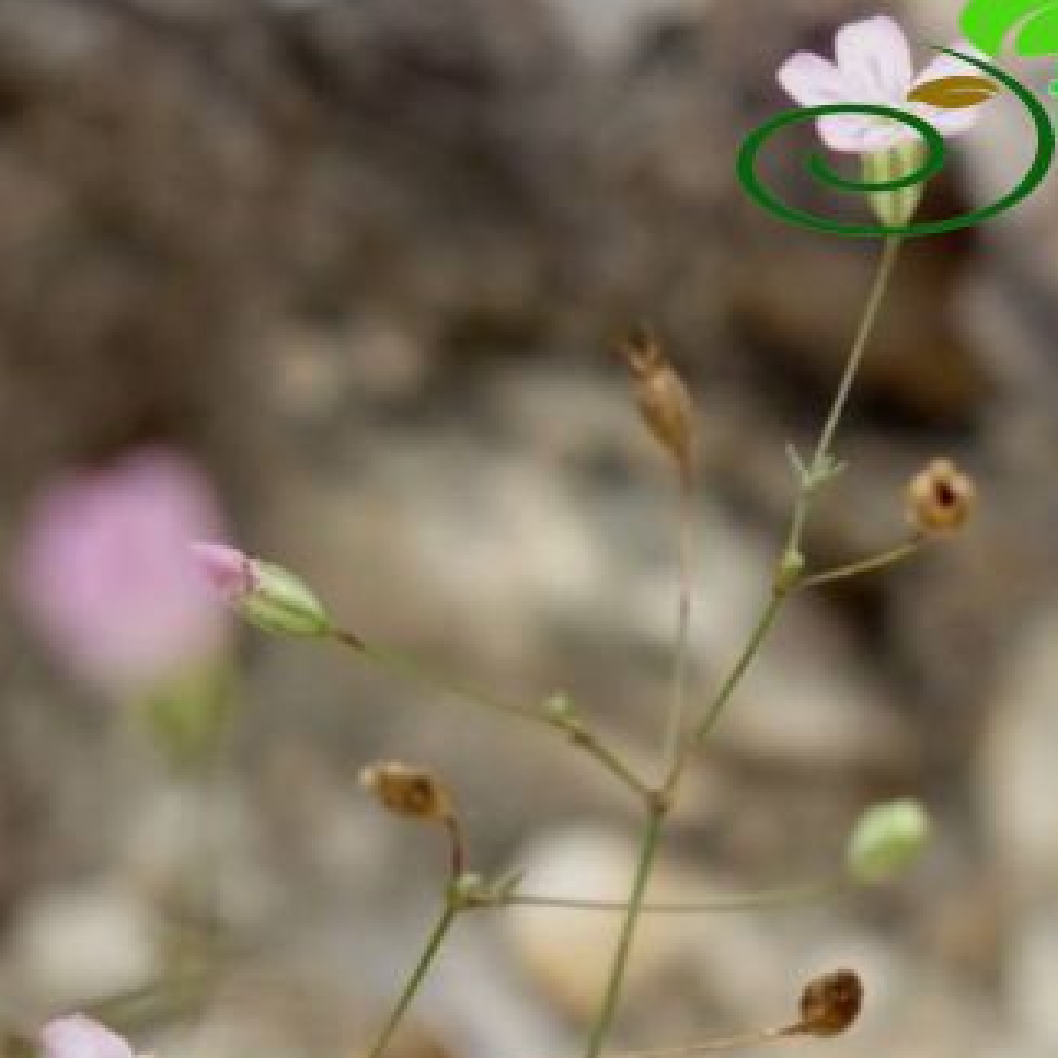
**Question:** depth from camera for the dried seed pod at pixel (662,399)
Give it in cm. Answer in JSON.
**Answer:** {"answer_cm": 12.1}

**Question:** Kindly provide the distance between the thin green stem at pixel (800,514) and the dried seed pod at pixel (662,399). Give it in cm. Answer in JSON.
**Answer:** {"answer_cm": 0.6}

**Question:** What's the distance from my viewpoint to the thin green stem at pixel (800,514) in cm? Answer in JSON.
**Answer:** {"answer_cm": 11.8}

